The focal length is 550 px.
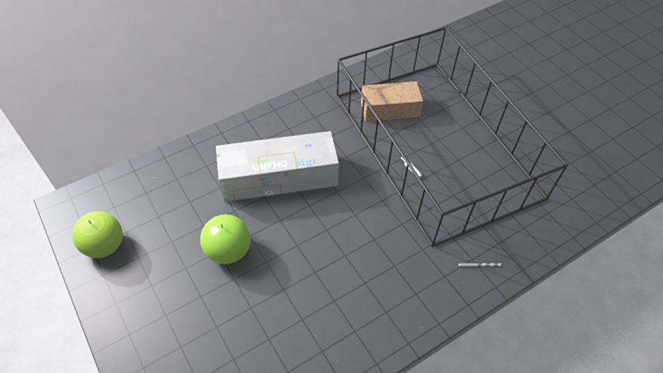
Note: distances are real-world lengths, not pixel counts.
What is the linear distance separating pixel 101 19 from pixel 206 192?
1.554ft

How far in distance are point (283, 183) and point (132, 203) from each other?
0.251 m

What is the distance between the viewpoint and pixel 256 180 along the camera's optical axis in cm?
88.0

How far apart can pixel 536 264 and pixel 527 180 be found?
0.135 metres

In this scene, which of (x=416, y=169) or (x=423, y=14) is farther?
(x=423, y=14)

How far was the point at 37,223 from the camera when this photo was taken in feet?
6.375

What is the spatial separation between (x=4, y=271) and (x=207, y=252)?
138.3 cm

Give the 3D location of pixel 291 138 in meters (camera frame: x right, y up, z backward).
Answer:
(-0.067, 0.081, -0.913)

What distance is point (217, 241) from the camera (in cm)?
79.6

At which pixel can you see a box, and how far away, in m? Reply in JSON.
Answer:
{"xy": [277, 166], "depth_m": 0.878}

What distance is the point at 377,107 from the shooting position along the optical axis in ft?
3.261

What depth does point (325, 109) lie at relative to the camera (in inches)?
40.90

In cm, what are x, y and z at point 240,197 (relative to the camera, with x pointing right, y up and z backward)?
(-15.0, -1.9, -91.1)

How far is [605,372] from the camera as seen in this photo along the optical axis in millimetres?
1667

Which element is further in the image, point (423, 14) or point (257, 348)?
point (423, 14)

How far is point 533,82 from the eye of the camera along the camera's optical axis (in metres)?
1.090

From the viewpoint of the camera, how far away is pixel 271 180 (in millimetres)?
888

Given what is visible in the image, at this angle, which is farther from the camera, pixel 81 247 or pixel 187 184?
pixel 187 184
